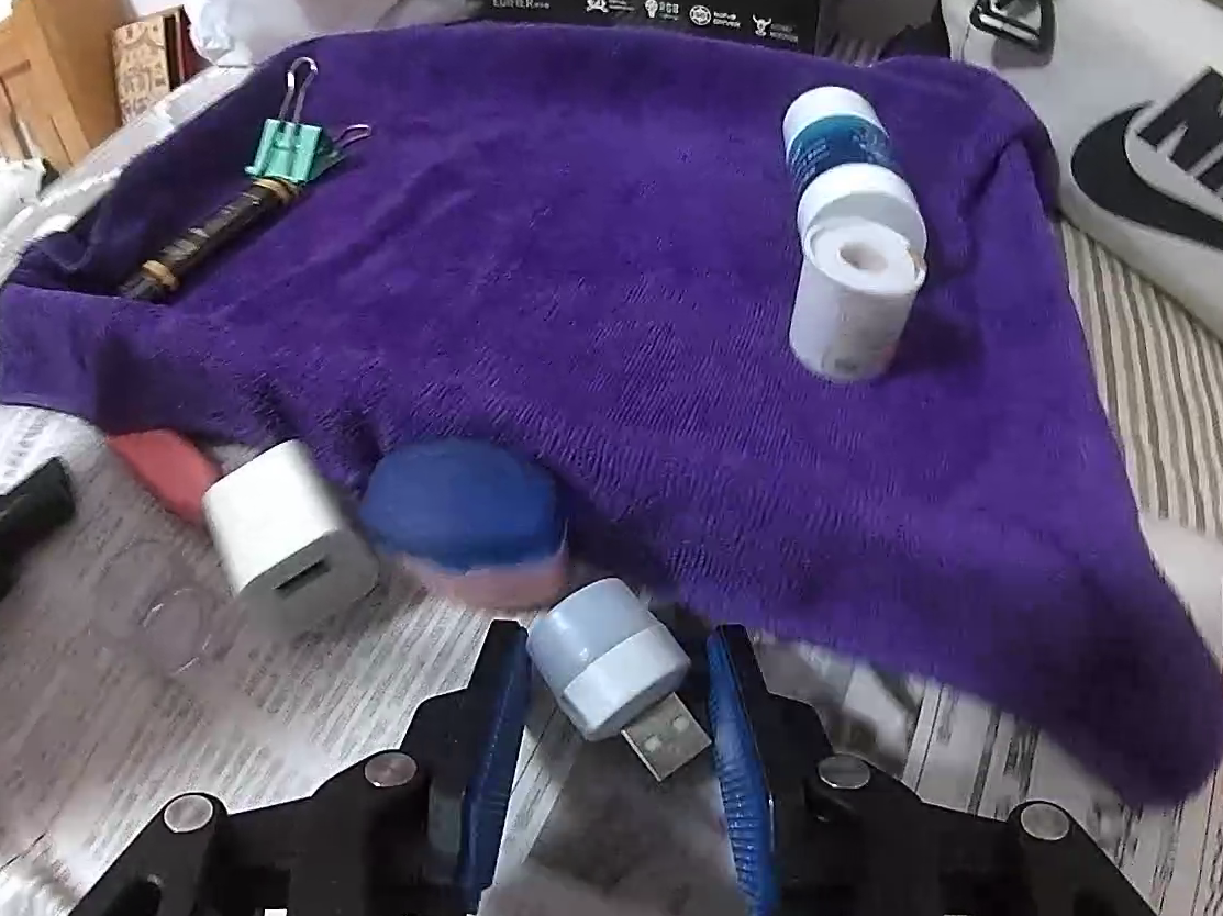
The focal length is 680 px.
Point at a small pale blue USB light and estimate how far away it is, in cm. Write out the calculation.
Location: (604, 658)
Endpoints: (571, 721), (678, 641)
Apparent span = √((678 - 571)² + (721 - 641)²) = 134 px
True span ≈ 2.3 cm
Distance = focal length × true span / apparent span = 680 × 2.3 / 134 = 11.7 cm
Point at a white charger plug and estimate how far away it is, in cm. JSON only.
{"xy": [286, 543], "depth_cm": 11.8}
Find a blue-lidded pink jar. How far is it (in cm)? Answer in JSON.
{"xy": [473, 524], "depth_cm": 11.1}
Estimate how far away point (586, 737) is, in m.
0.112
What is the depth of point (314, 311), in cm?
18.6
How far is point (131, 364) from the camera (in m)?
0.143
